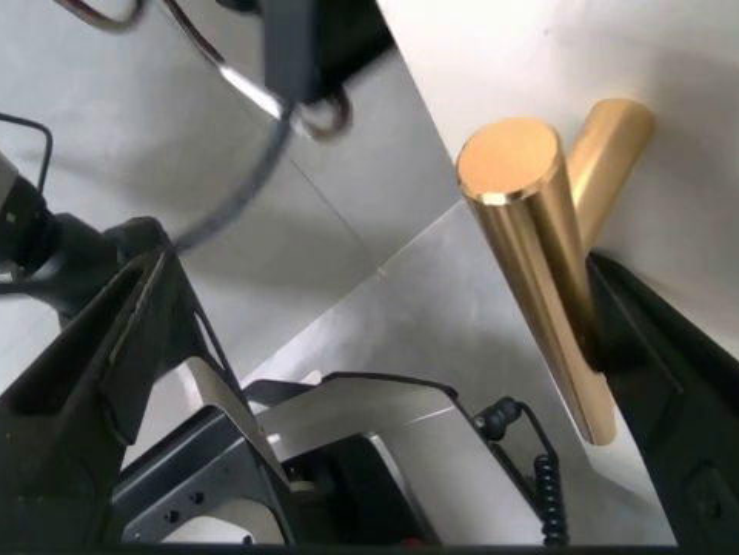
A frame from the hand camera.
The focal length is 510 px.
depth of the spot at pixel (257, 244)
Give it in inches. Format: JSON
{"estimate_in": 29.5}
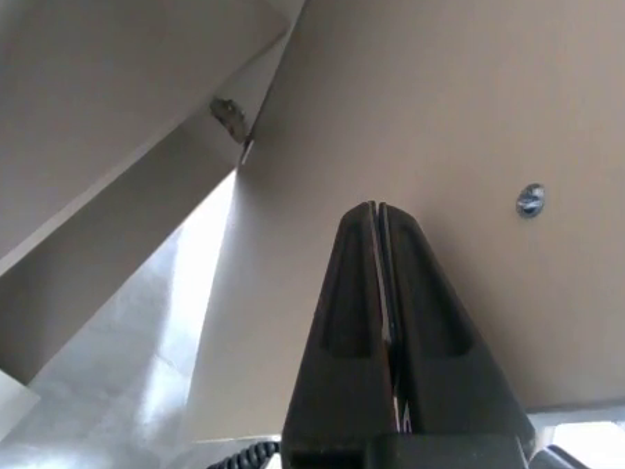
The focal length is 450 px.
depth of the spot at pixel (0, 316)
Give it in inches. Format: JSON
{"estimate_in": 16.4}
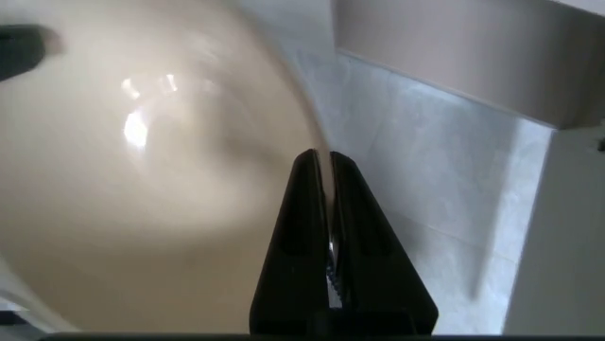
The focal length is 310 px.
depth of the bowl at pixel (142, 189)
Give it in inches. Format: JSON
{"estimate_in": 6.5}
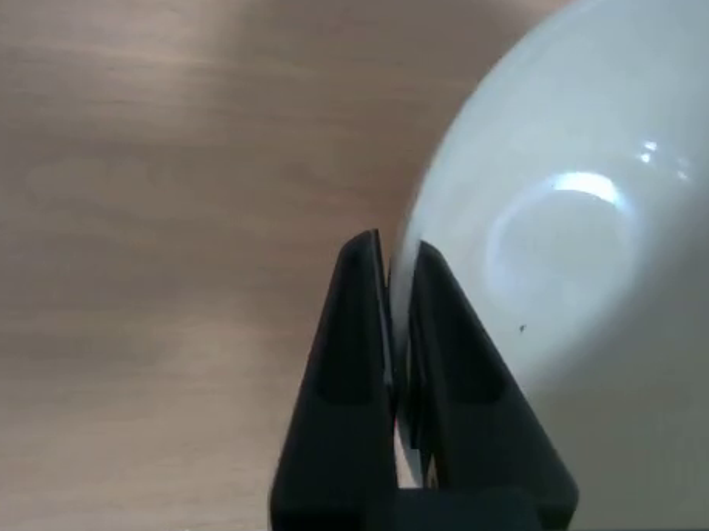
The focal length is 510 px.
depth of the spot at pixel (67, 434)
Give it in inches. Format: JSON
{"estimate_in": 6.1}
